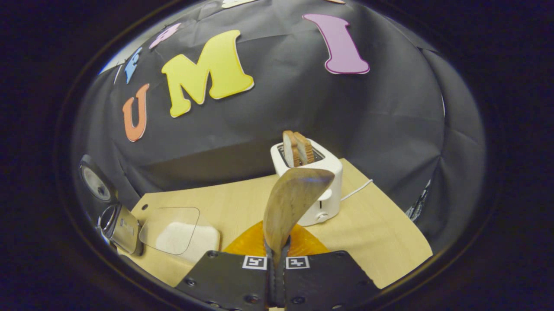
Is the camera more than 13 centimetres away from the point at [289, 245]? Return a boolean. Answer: false
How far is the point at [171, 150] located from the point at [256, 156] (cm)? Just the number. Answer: 36
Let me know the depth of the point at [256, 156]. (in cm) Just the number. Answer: 47
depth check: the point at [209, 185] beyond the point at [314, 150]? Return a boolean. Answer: true
